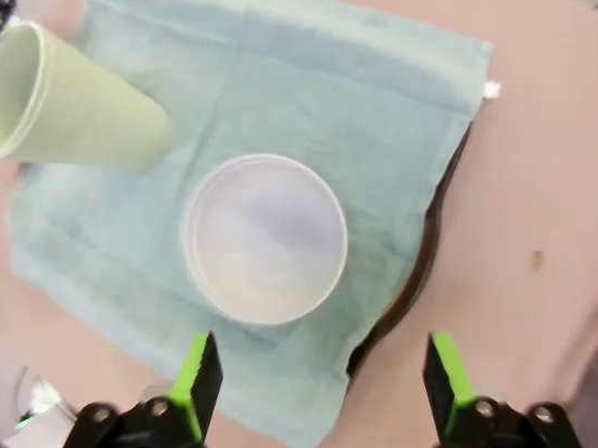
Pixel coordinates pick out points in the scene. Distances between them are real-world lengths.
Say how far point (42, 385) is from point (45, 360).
Looks like 246 mm.
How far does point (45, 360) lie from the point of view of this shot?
The camera is 385 mm from point (45, 360).
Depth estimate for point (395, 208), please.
About 286 mm.
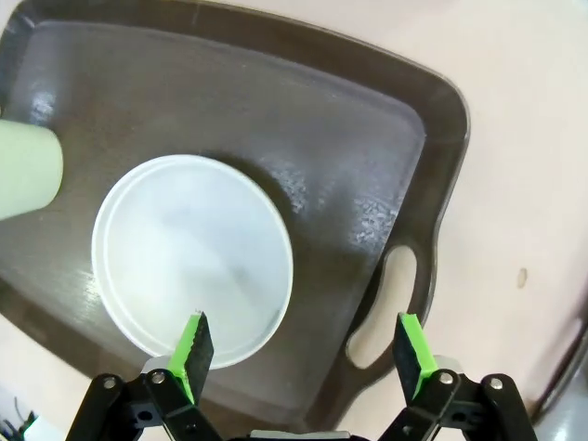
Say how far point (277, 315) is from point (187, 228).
Looks like 81 mm.
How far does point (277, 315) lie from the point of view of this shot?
The camera is 166 mm from point (277, 315).
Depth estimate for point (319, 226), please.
About 208 mm.
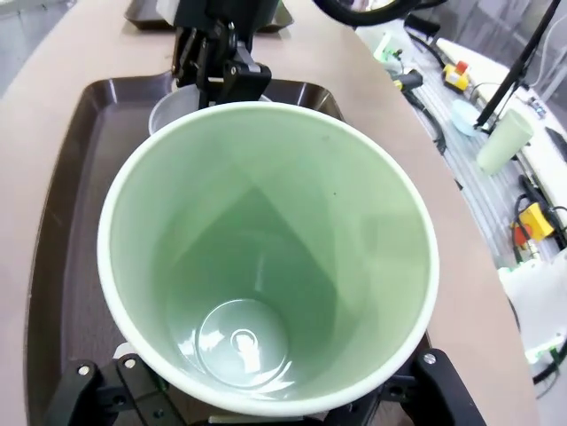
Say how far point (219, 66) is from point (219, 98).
Looks like 27 mm.
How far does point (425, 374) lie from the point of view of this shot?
The camera is 86 mm from point (425, 374).
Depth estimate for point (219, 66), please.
About 227 mm.
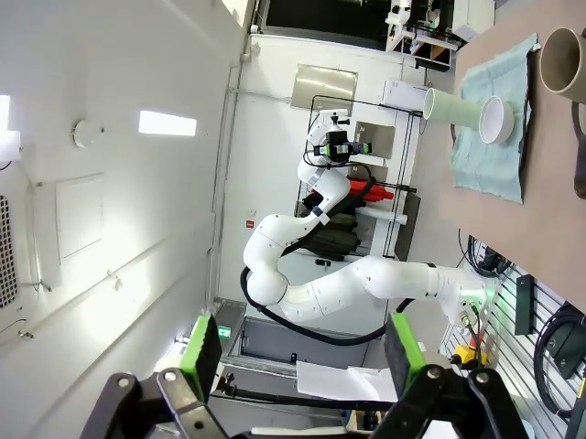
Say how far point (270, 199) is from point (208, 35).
Looks like 1976 mm.
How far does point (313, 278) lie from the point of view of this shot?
The camera is 4091 mm from point (313, 278).
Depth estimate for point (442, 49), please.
About 2508 mm.
